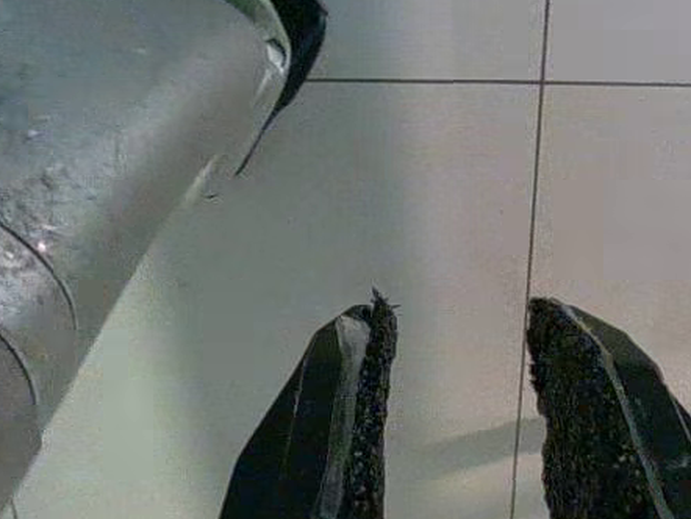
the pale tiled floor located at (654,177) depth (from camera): 63.5 centimetres
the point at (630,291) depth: 66.7 centimetres
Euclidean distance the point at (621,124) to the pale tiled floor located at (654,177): 6.8 centimetres
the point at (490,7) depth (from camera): 59.0 centimetres
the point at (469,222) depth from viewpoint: 64.7 centimetres
